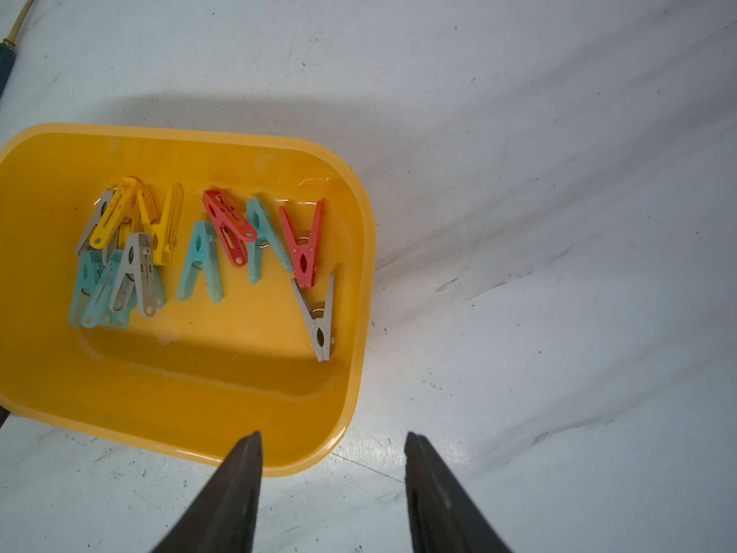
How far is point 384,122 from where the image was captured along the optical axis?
0.219 metres

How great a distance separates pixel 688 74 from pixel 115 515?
492mm

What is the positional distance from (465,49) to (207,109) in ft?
0.623

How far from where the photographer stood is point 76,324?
21.5 cm

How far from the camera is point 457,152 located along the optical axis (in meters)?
0.217

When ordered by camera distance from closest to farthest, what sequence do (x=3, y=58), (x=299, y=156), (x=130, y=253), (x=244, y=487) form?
(x=244, y=487), (x=299, y=156), (x=130, y=253), (x=3, y=58)

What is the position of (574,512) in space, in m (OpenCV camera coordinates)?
(0.129, 0.139, 0.211)

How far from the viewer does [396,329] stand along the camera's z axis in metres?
0.217

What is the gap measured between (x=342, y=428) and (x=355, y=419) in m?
0.067

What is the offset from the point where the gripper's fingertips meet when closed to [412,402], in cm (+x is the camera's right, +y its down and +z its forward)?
(3.9, 3.0, 12.2)

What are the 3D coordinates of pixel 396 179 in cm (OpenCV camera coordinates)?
(1.8, -6.2, 21.8)

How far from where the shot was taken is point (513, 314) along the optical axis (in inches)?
8.43

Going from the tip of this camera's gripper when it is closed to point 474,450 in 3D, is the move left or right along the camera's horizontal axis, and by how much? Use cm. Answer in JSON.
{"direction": "right", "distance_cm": 7.8}

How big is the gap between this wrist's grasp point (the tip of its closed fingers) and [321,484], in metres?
0.154

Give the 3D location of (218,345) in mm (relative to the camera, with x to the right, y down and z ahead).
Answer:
(-113, 48, 221)

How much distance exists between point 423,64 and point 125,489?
37.2cm

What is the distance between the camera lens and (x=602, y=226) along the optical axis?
0.213 metres

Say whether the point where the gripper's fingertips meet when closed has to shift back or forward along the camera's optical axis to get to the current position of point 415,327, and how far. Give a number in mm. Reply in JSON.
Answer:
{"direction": "forward", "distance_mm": 122}

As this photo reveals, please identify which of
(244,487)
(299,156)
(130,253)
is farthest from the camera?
(130,253)

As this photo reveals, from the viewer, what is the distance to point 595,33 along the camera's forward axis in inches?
8.43

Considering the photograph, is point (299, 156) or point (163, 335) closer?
point (299, 156)

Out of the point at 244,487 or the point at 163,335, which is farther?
the point at 163,335

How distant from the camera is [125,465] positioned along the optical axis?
0.225 meters

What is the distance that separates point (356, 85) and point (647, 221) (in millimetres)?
204

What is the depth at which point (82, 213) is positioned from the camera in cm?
21.5

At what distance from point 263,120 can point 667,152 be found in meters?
0.264
